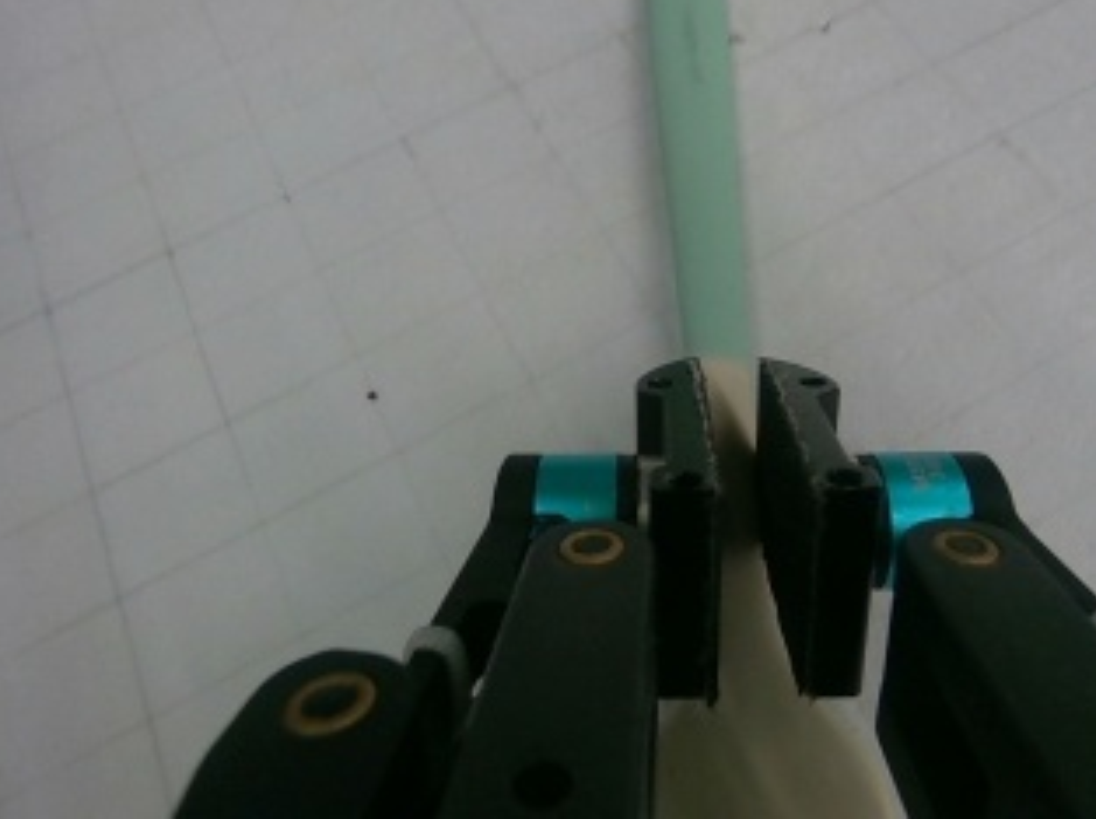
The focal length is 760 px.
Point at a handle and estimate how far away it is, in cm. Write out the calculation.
Location: (702, 152)
Endpoints: (662, 170), (739, 164)
Size in the image = √((739 − 662)² + (170 − 164)²) = 77 px
Real size ≈ 1.4 cm
Depth = focal length × real size / size in the image = 760 × 1.4 / 77 = 13.8 cm
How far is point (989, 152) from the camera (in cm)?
13.6
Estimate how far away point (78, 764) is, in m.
0.11
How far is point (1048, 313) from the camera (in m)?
0.12
